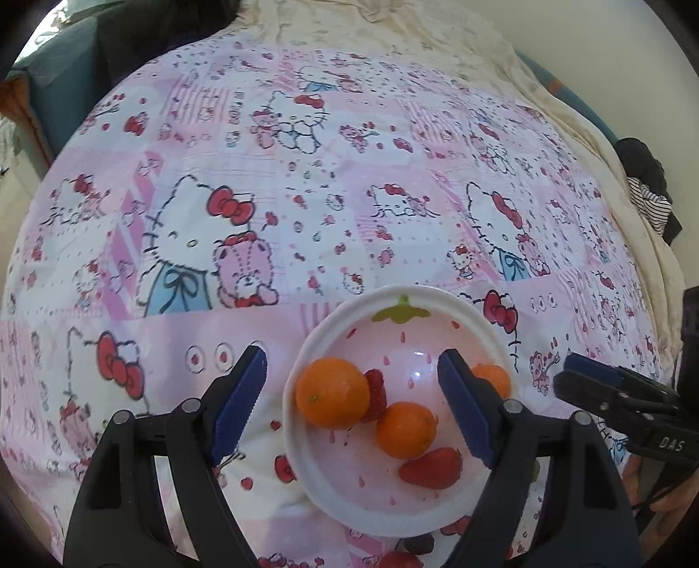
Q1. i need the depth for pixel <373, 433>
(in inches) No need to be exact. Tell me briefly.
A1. About 7 inches.

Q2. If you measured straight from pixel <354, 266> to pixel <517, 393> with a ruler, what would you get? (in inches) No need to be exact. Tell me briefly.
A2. Around 8 inches.

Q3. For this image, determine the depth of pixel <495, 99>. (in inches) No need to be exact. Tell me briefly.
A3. Close to 23 inches.

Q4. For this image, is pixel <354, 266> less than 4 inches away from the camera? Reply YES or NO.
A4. NO

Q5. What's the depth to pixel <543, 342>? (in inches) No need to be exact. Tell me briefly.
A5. I'd say 9 inches.

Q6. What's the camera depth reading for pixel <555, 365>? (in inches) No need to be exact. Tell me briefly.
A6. It's roughly 9 inches from the lens.

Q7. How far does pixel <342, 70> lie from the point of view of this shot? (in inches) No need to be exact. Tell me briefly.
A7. Looks like 16 inches.

